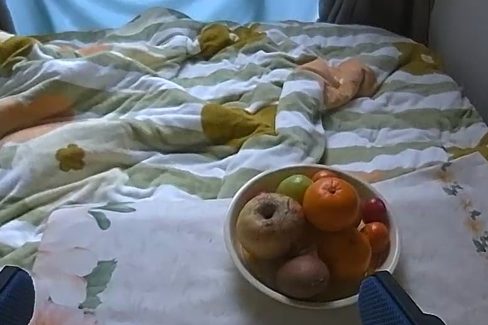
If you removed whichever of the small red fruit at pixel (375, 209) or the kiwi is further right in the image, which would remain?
The kiwi

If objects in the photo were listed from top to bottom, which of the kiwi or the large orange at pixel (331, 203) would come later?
The kiwi

